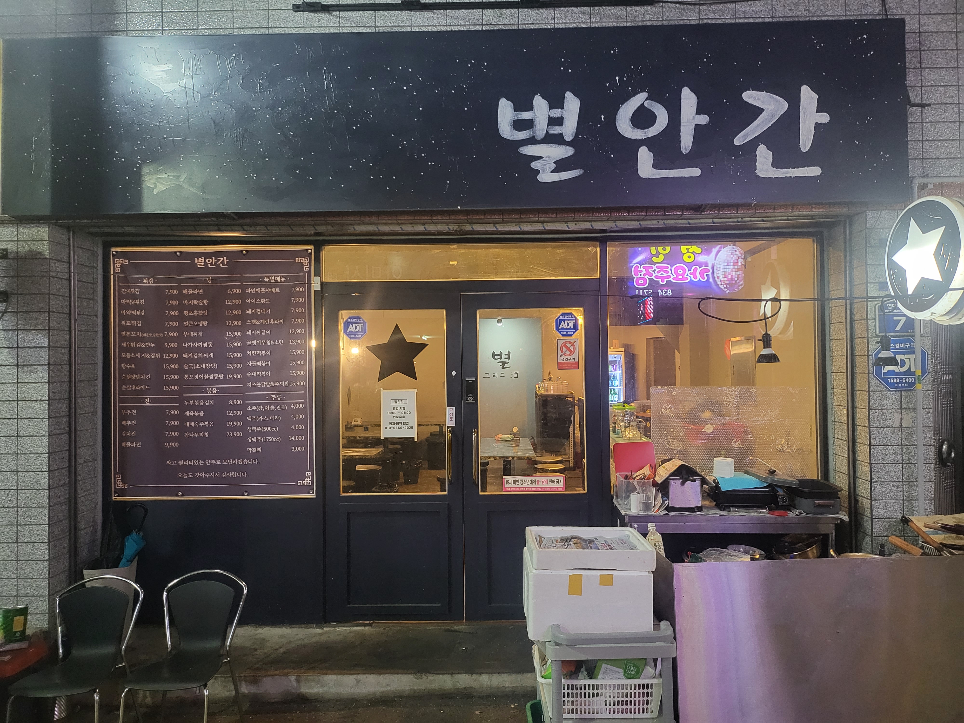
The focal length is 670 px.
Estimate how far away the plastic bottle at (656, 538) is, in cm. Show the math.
Edge pixels: (647, 525), (665, 556)
Physical size ~ 14.9 cm
Size in pixels = sqrt((665 - 647)**2 + (556 - 525)**2) = 36 px
Depth = focal length * physical size / size in pixels = 670 * 14.9 / 36 = 277.3 cm
